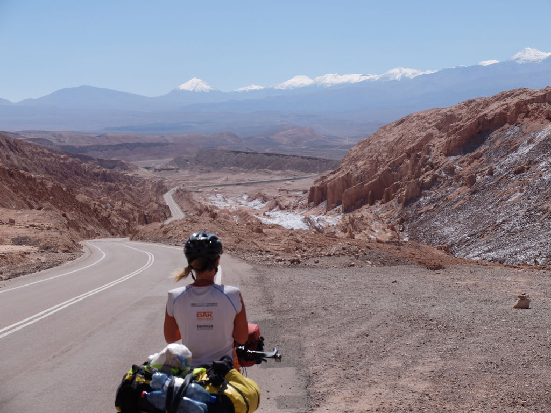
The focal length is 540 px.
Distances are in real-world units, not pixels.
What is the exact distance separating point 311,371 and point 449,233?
77.5 ft

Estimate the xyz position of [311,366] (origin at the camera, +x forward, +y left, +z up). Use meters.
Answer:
(6.00, -0.41, -1.79)

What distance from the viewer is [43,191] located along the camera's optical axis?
161 ft

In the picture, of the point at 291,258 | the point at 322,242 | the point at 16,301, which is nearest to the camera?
the point at 16,301

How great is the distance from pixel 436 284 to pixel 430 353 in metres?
5.32

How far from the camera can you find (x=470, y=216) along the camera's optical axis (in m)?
28.4

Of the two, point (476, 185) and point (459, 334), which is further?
point (476, 185)

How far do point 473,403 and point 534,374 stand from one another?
3.19 ft

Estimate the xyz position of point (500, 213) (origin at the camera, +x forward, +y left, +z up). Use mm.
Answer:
(25953, -10876, -351)

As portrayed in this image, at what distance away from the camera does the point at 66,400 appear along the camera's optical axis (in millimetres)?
4934

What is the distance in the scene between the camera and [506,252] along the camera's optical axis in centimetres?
2166

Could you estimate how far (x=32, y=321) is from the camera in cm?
816

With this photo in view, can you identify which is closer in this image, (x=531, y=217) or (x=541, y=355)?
(x=541, y=355)

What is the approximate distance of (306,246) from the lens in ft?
67.2

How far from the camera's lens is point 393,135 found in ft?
164

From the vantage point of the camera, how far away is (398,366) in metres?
5.86

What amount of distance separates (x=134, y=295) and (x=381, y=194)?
32524mm

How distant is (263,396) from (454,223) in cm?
2555

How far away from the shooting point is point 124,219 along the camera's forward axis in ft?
195

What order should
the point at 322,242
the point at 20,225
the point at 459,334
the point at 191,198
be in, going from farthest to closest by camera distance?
1. the point at 191,198
2. the point at 20,225
3. the point at 322,242
4. the point at 459,334

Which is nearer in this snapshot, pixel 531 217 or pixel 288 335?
pixel 288 335

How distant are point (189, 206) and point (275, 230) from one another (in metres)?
42.0

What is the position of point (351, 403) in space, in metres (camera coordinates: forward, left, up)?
(4.99, -0.70, -1.83)
